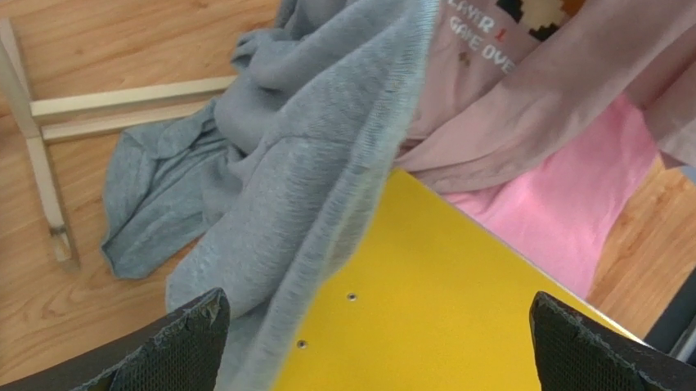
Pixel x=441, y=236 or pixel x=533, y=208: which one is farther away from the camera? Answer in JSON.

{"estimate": "pixel x=533, y=208"}

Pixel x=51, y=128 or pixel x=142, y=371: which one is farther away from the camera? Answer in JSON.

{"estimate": "pixel x=51, y=128"}

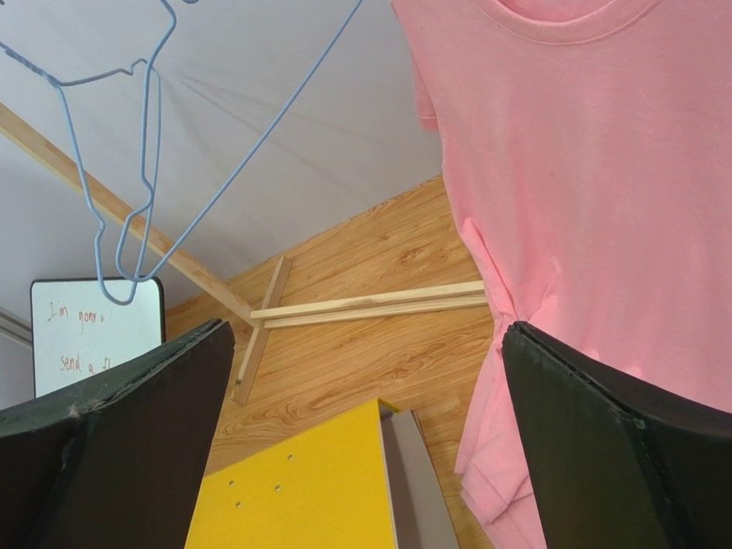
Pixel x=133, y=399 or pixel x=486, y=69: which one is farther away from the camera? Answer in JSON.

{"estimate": "pixel x=486, y=69"}

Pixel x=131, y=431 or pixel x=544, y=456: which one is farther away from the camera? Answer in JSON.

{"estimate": "pixel x=544, y=456"}

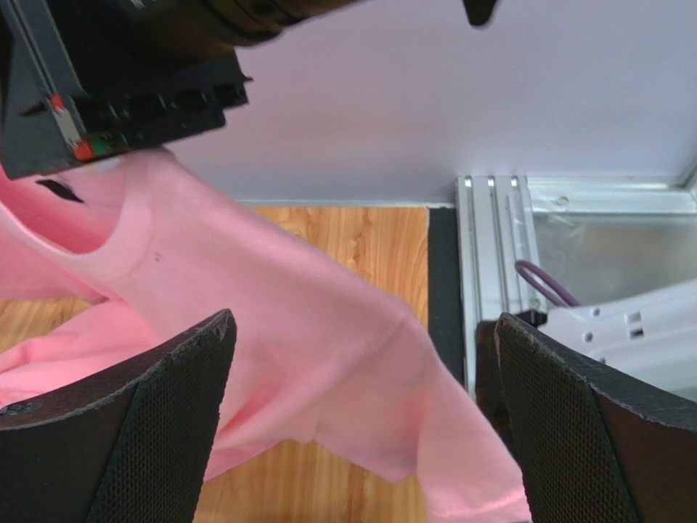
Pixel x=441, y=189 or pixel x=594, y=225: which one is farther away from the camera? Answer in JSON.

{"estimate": "pixel x=441, y=189"}

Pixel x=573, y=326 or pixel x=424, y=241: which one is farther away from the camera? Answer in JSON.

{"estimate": "pixel x=424, y=241"}

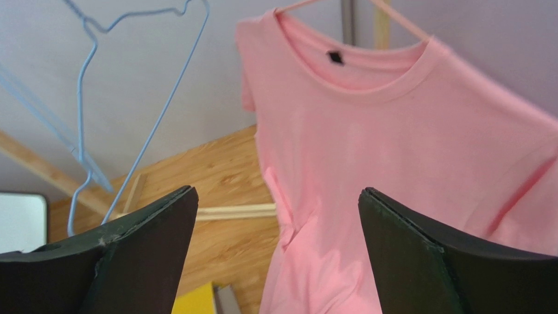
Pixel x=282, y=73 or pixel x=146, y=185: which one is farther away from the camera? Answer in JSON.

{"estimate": "pixel x=146, y=185"}

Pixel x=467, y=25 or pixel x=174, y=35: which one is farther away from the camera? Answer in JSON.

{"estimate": "pixel x=174, y=35"}

